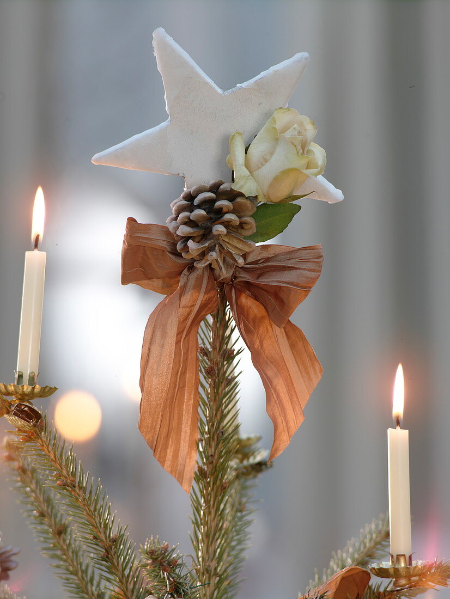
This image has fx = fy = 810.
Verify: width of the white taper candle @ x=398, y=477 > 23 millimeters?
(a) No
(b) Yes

(a) No

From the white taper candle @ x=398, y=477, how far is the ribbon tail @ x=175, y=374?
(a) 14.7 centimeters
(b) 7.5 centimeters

(a) 14.7 centimeters

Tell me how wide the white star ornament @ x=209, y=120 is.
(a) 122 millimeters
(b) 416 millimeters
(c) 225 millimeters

(a) 122 millimeters

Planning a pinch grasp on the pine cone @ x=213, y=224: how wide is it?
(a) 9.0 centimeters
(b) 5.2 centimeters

(b) 5.2 centimeters

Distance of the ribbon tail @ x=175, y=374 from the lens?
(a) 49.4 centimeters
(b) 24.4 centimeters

(a) 49.4 centimeters

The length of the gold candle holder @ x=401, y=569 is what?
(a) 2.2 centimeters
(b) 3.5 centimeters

(b) 3.5 centimeters

